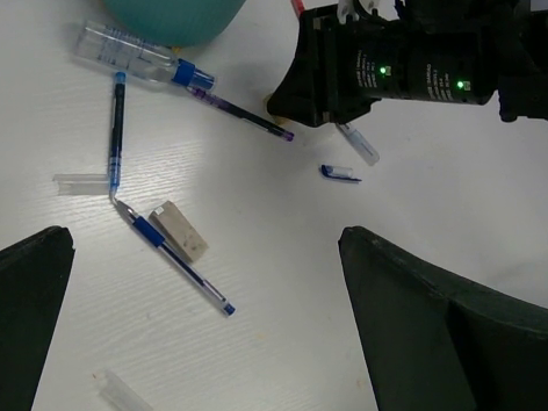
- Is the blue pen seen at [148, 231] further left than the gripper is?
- Yes
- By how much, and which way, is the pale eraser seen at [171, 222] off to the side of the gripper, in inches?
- Roughly 1.4 inches left.
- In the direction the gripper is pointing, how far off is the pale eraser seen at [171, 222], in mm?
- About 134 millimeters.
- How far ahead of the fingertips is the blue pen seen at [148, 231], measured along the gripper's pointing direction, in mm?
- It's 124 millimeters.
